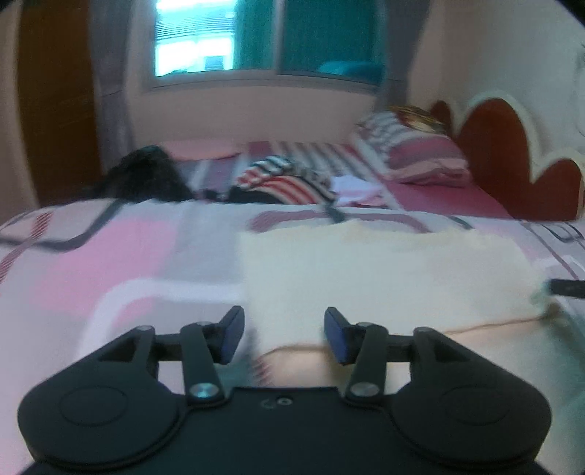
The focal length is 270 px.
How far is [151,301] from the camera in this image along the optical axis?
0.213m

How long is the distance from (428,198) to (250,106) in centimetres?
120.7

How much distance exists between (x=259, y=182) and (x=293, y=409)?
78.1cm

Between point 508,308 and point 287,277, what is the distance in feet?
0.847

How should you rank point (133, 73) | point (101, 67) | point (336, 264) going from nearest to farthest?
point (336, 264) → point (101, 67) → point (133, 73)

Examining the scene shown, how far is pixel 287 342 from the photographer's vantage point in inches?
7.69

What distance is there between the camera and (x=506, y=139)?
39.88 inches

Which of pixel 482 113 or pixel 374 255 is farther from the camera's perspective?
pixel 482 113

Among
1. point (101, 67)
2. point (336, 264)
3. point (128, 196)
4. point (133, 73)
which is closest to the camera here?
point (336, 264)

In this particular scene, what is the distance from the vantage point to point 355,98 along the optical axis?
1.614 m

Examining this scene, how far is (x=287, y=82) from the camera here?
153.1 centimetres

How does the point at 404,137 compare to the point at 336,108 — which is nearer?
the point at 404,137

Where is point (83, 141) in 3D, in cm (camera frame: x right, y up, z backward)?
(-142.0, 75.3, -139.2)

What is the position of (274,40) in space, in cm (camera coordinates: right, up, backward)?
(-8.1, 136.5, -138.8)

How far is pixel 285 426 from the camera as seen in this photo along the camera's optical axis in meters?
0.050

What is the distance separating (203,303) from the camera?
0.724 ft

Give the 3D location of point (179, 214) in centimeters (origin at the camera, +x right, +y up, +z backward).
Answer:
(-14.1, 4.6, -33.7)

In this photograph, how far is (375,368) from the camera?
0.072 m

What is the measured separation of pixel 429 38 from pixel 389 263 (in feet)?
6.876

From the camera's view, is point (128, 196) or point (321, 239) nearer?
point (321, 239)

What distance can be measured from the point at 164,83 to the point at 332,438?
1.929 metres

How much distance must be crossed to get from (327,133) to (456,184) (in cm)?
92.0

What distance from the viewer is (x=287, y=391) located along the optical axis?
2.44 inches
